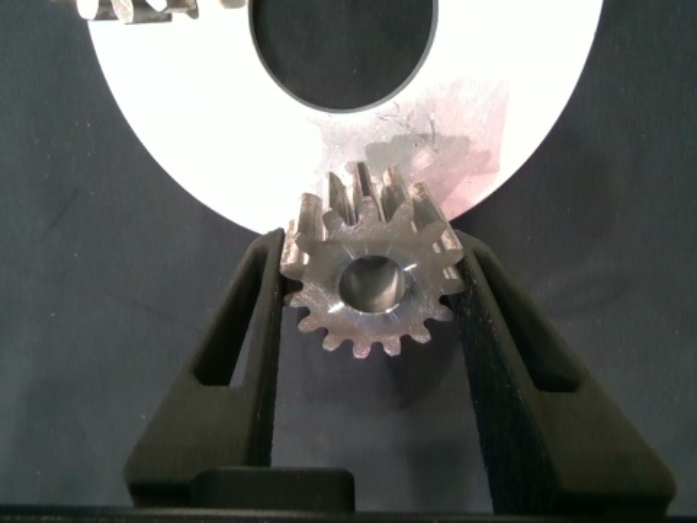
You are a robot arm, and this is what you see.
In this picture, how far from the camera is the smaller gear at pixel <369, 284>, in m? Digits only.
0.110
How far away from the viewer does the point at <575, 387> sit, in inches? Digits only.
3.2
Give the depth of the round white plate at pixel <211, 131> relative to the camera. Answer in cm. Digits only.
13.9
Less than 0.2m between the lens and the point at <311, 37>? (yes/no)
Yes.
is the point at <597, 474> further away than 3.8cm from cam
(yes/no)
Yes.
